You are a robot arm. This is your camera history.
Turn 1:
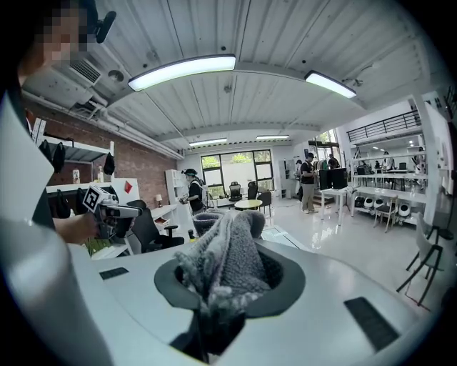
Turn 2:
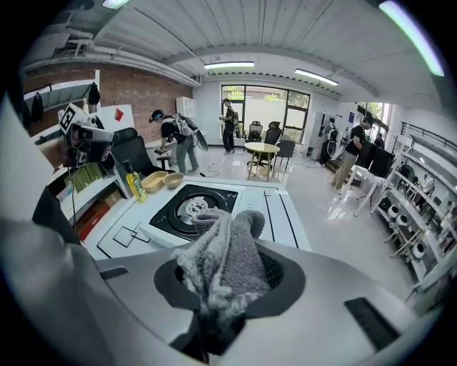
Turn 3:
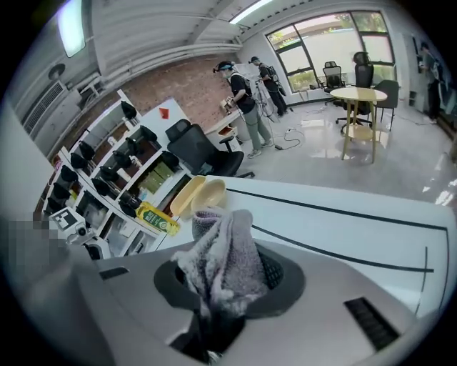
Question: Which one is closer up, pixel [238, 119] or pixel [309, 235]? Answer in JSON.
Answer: {"estimate": "pixel [309, 235]"}

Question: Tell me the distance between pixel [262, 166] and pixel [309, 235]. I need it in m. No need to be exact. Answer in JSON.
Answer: {"estimate_m": 1.6}

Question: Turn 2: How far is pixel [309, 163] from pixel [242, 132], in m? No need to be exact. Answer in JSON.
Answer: {"estimate_m": 3.0}

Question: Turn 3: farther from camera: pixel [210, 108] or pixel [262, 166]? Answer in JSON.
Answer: {"estimate": "pixel [210, 108]"}

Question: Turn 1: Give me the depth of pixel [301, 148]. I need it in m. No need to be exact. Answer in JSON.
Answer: {"estimate_m": 5.2}

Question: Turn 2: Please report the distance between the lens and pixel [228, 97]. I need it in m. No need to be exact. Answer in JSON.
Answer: {"estimate_m": 3.7}

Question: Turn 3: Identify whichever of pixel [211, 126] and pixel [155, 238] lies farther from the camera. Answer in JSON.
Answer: {"estimate": "pixel [211, 126]"}

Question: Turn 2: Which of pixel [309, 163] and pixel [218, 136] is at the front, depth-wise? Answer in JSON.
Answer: {"estimate": "pixel [309, 163]"}

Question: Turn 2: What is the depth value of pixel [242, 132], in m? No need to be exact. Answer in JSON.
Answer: {"estimate_m": 4.5}

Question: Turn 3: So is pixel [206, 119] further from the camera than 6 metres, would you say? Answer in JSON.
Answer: {"estimate": false}

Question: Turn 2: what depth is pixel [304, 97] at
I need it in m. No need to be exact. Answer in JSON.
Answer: {"estimate_m": 3.3}

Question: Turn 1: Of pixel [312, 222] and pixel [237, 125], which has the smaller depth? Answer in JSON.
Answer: {"estimate": "pixel [312, 222]"}

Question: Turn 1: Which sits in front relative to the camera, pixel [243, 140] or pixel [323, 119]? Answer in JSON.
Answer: {"estimate": "pixel [323, 119]"}

